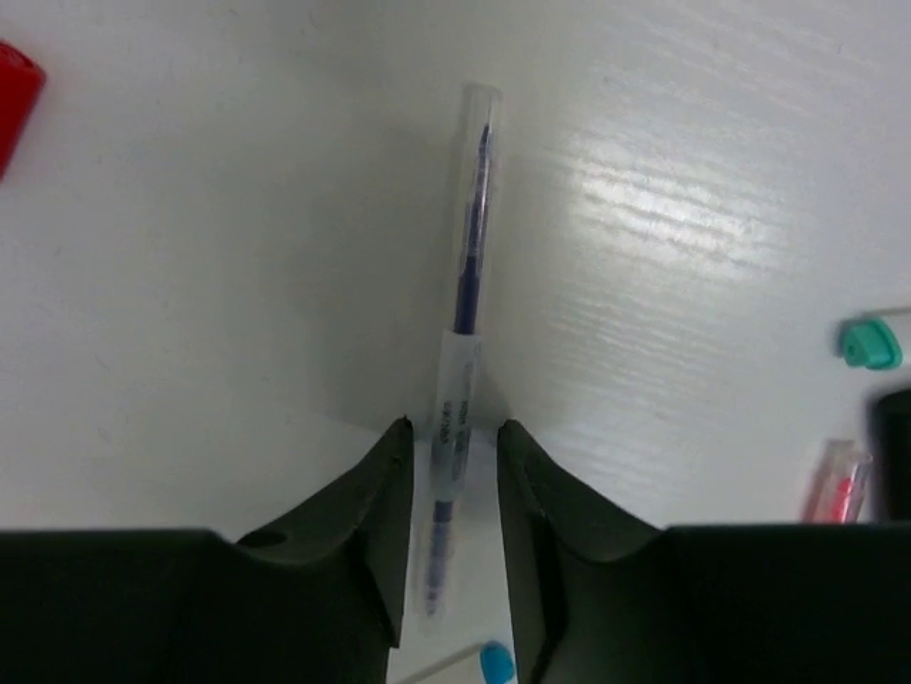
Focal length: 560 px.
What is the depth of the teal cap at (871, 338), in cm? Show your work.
Real span ≈ 1.1 cm
Edge pixels: (871, 319), (871, 368)
Apparent span = 368 - 319 = 49 px
Depth = focal length × real span / apparent span = 560 × 1.1 / 49 = 12.6 cm
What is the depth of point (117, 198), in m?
0.129
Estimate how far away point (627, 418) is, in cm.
14.6
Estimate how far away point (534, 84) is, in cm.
11.5
